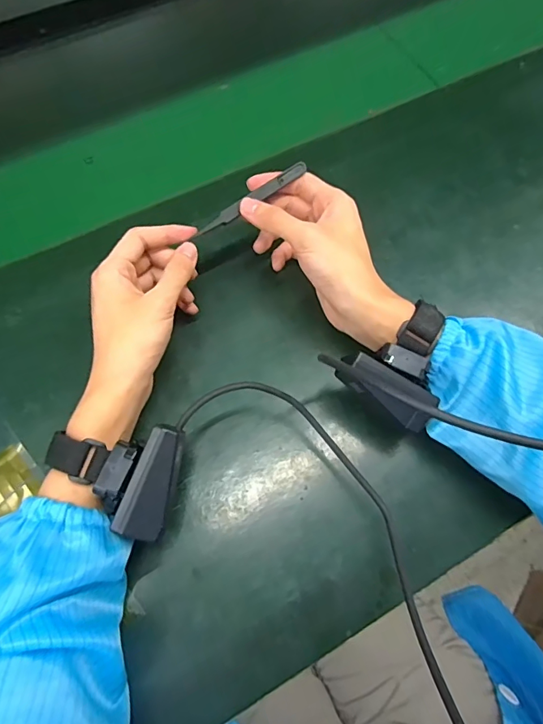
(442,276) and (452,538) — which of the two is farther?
(442,276)

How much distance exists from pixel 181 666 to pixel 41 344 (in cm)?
26.3

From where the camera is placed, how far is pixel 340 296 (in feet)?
1.073

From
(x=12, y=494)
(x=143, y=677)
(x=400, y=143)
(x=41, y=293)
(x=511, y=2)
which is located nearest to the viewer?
(x=143, y=677)

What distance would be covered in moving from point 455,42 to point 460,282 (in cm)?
87.2

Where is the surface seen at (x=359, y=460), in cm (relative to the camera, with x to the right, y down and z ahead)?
(6.8, 7.6, 34.3)

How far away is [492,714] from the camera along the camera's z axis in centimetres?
42.0

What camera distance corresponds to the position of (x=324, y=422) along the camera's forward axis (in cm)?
35.5

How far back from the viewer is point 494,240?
0.420 m

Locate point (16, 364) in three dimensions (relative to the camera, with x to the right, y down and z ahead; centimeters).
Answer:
(-20.8, 0.2, 36.4)

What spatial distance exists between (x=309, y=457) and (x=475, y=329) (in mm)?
153

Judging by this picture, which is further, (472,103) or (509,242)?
(472,103)

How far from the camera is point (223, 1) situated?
126.2cm

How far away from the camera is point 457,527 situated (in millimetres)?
333

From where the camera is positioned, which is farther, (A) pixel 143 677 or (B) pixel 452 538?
(B) pixel 452 538

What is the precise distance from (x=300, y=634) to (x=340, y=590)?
0.127ft

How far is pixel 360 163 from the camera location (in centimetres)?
43.6

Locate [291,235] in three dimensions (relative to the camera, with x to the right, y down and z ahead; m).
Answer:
(0.015, -0.092, 0.324)

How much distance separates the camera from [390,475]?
343 mm

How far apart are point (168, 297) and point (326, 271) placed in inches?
4.52

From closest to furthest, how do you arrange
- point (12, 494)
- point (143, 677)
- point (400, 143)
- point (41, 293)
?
point (143, 677), point (12, 494), point (41, 293), point (400, 143)

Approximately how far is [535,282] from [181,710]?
436 millimetres

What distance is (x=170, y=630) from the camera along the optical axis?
0.302 metres
